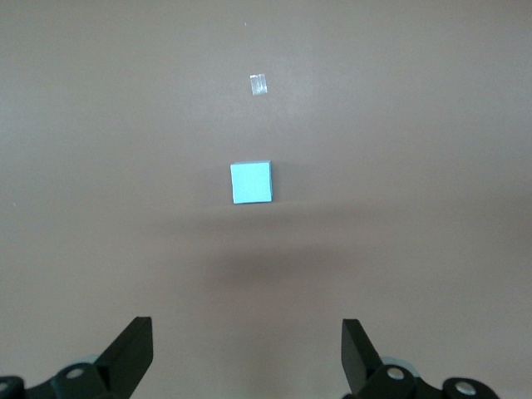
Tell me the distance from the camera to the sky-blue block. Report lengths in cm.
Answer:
48.9cm
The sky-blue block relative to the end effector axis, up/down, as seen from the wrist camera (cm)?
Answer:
Up by 7.3cm
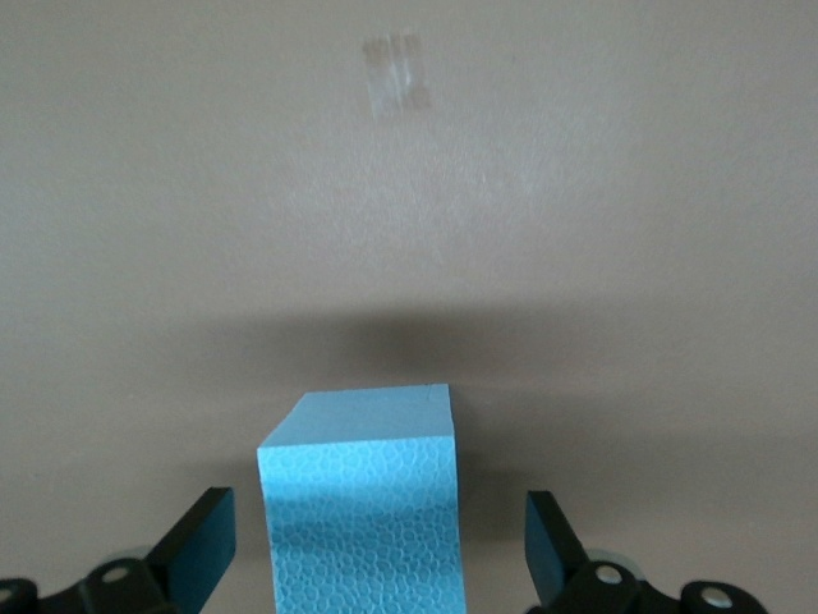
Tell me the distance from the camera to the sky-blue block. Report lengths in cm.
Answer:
13.8cm
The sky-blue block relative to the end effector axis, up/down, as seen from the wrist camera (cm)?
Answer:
Up by 2.1cm
